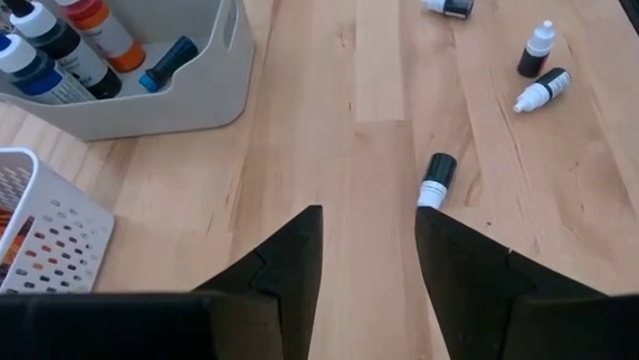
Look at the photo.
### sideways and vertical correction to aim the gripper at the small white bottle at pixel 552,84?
Move the gripper 15.3 centimetres right and 1.8 centimetres up.

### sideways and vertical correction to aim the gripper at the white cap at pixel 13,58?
Move the gripper 25.6 centimetres left and 3.7 centimetres up.

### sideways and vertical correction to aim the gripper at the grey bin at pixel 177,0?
Move the gripper 17.0 centimetres left and 8.4 centimetres up.

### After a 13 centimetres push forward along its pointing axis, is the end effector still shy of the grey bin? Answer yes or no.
yes

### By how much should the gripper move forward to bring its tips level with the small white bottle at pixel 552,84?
It's 18.2 centimetres.

